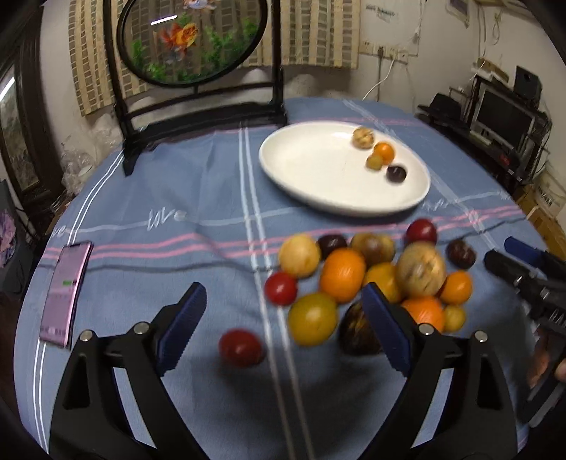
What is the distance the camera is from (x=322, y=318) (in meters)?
0.140

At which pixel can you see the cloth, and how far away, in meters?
(177, 184), 0.300 meters

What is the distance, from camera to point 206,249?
0.207 metres

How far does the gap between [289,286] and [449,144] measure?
551 millimetres

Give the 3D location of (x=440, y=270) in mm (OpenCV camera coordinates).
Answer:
(118, 34, 129)

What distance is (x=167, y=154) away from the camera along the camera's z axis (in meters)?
0.374

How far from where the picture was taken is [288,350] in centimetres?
15.0

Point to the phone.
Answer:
[64, 290]

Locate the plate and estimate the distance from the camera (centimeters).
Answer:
(311, 170), 31.4 centimeters

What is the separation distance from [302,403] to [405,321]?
0.107 meters

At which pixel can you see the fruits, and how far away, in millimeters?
(354, 276), 158 millimeters

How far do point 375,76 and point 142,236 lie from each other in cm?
127.8

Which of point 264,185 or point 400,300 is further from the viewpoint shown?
point 264,185

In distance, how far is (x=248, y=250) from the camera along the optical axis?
220 mm

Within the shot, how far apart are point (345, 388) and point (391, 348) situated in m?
0.089

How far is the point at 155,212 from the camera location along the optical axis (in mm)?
255

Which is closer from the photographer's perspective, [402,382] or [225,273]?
[402,382]

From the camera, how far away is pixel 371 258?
0.585ft

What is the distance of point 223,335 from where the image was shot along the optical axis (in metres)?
0.139

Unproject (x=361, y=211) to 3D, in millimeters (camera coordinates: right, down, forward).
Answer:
(81, -13, 214)

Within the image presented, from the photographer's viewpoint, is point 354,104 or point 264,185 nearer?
point 264,185
